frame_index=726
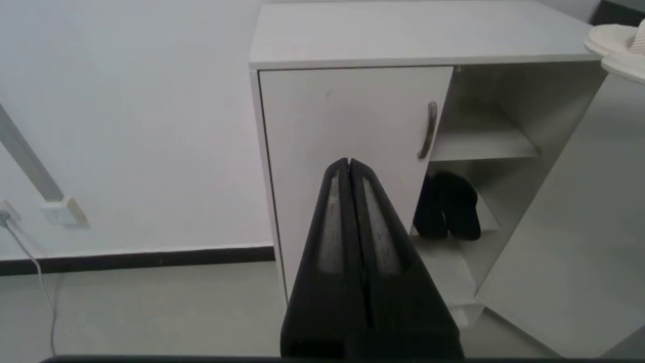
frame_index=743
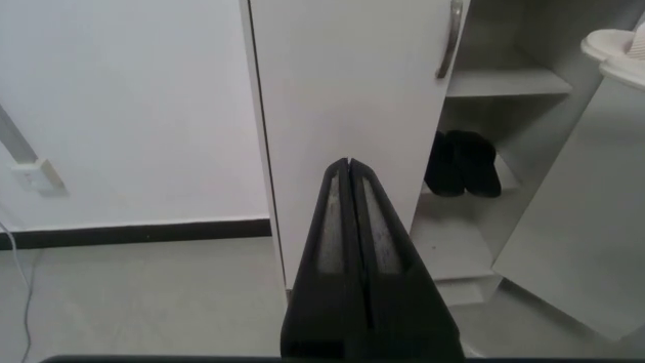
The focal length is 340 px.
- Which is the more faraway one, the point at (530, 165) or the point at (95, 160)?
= point at (95, 160)
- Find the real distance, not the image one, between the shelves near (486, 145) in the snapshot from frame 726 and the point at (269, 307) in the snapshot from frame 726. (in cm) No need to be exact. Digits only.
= 73
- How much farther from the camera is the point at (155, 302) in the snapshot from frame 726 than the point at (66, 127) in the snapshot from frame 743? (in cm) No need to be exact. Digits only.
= 25
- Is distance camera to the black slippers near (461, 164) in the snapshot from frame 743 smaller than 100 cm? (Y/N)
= Y
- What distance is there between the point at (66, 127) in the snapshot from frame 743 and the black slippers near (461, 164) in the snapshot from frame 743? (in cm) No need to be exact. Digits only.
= 85
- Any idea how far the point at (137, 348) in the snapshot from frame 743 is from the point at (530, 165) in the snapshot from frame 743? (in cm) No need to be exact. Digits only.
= 93
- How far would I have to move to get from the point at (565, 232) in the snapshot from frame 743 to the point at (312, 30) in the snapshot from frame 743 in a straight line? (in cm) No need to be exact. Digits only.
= 57
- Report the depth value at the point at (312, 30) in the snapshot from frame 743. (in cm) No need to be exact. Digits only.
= 37
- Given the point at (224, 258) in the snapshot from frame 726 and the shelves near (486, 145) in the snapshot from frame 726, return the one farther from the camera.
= point at (224, 258) in the snapshot from frame 726
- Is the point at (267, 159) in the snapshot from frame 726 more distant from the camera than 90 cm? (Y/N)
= N
